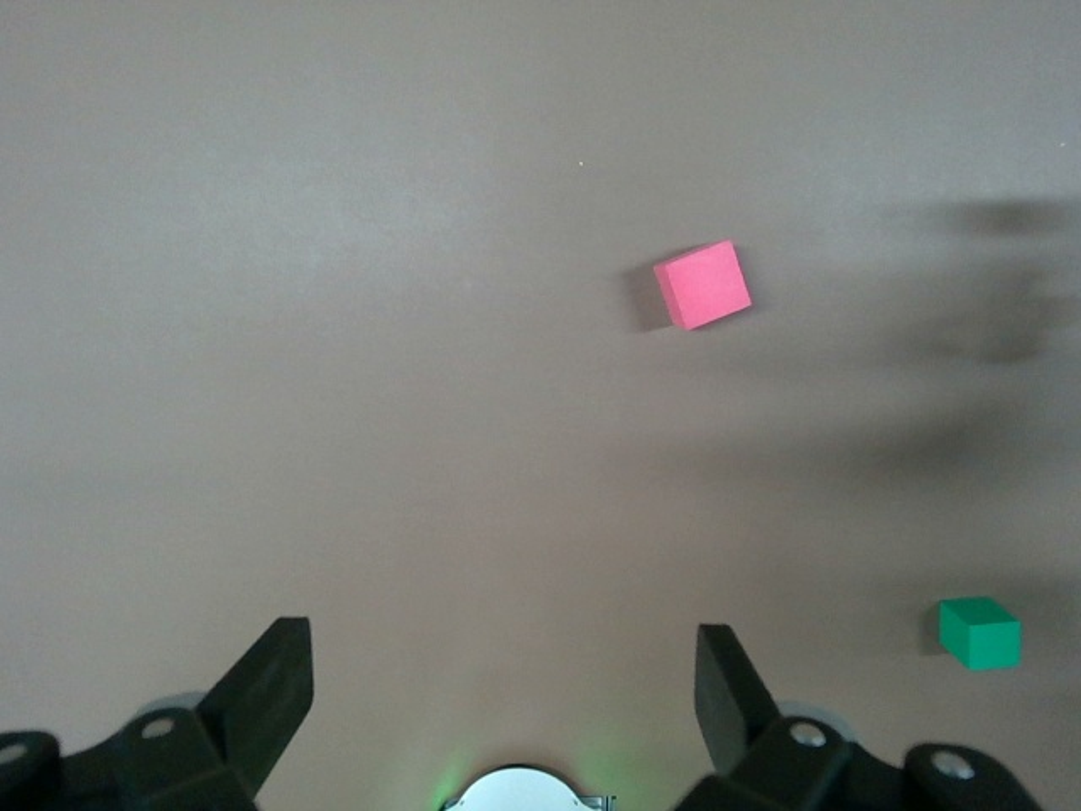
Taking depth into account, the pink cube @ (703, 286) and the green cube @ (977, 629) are 43.3 centimeters apart.
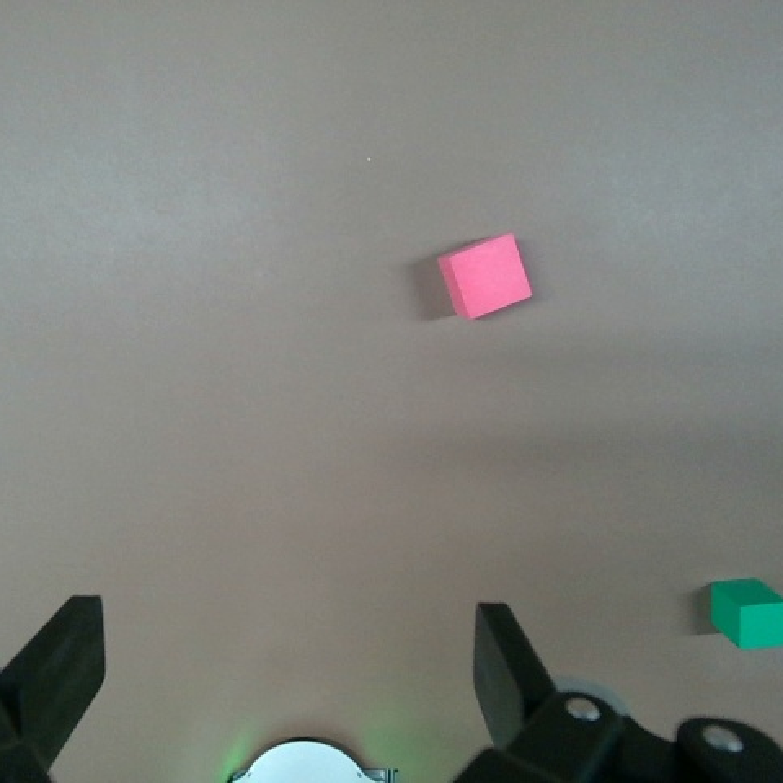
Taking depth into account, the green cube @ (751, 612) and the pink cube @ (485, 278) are 43.8 centimeters apart.
